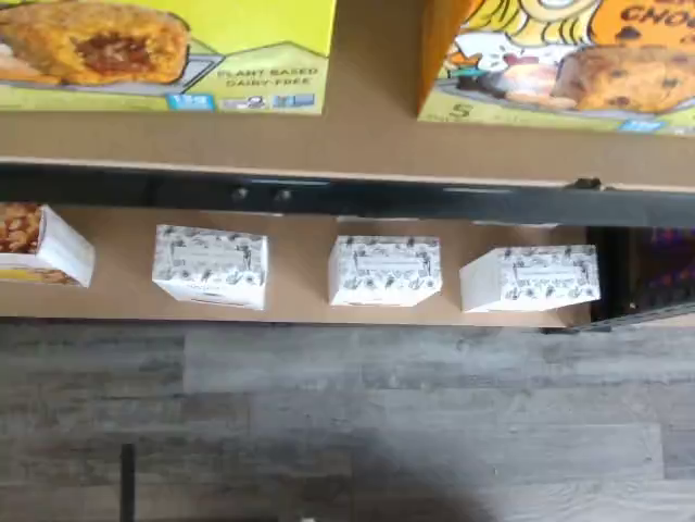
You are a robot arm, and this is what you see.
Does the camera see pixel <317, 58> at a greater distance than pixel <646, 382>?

no

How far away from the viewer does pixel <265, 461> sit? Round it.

96 cm

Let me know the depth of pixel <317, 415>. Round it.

98 cm

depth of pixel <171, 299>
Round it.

91 cm

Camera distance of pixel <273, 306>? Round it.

93 cm

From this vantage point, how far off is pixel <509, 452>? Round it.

100 cm

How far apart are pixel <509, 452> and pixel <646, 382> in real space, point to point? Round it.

25 cm

